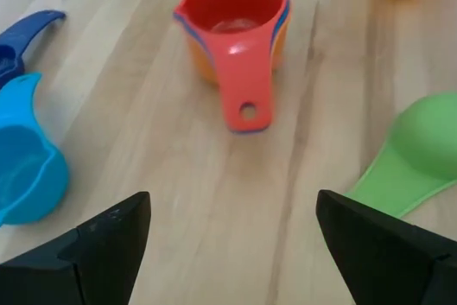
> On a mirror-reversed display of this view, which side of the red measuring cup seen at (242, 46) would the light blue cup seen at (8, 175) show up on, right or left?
right
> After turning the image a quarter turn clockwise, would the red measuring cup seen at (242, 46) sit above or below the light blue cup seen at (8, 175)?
below
